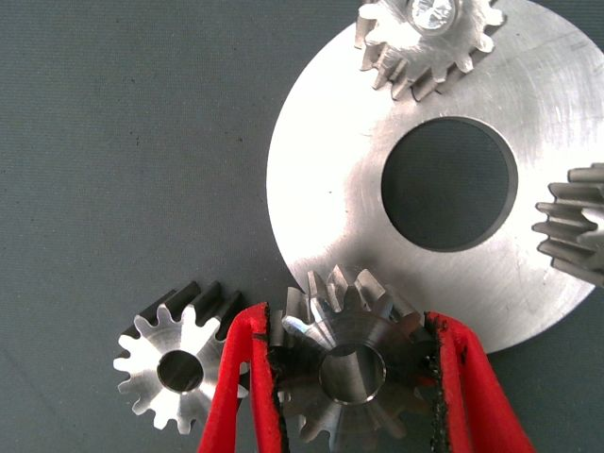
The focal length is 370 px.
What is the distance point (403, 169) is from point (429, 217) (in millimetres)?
22

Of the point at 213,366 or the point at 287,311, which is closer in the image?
the point at 287,311

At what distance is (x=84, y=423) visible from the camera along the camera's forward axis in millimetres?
169

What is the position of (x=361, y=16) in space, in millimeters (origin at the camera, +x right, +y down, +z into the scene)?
(15, -61, 104)

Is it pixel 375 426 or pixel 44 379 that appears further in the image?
pixel 44 379

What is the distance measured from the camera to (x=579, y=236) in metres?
0.114

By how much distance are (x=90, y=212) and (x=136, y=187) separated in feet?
0.076

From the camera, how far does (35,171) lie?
0.152 metres

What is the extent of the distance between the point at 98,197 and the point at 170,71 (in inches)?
2.35

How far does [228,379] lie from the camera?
0.241 feet

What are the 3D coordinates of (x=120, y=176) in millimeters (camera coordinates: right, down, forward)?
(-77, -23, 151)

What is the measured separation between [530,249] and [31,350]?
8.47 inches

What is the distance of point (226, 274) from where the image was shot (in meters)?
0.156

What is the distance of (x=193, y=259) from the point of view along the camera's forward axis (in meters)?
0.156

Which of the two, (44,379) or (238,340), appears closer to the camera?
(238,340)

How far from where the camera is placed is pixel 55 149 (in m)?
0.150

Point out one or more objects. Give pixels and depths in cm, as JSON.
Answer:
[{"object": "smaller gear", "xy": [176, 368], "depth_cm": 13.3}, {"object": "larger gear", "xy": [350, 372], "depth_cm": 8.6}, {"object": "round silver metal disc", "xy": [330, 190], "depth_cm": 13.9}]

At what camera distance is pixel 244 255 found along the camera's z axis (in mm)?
155
